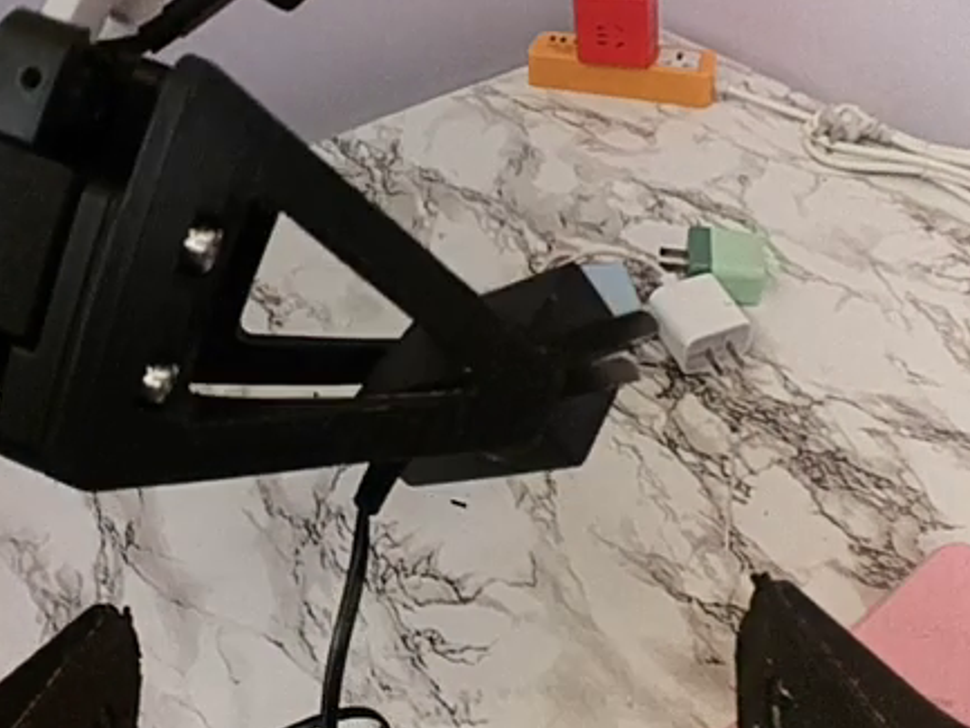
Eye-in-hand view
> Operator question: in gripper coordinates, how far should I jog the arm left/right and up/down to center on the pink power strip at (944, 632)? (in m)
To line the gripper up with the pink power strip at (944, 632) in its own frame, it should move 0.187 m to the right and 0.126 m down.
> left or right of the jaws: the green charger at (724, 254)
The green charger at (724, 254) is positioned to the gripper's right.
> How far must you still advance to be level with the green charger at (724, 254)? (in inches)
Along where the gripper points, the separation between its tips and the green charger at (724, 254) is 12.2 in.
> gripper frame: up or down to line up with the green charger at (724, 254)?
For pointing at the green charger at (724, 254), the required vertical shift in the gripper's frame is down.
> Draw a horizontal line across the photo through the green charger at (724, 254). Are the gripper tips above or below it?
In the photo, the gripper tips are below the green charger at (724, 254).
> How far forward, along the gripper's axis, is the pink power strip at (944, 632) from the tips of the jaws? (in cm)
Only counting the approach direction, the pink power strip at (944, 632) is forward of the fingertip plane by 6.9 cm.
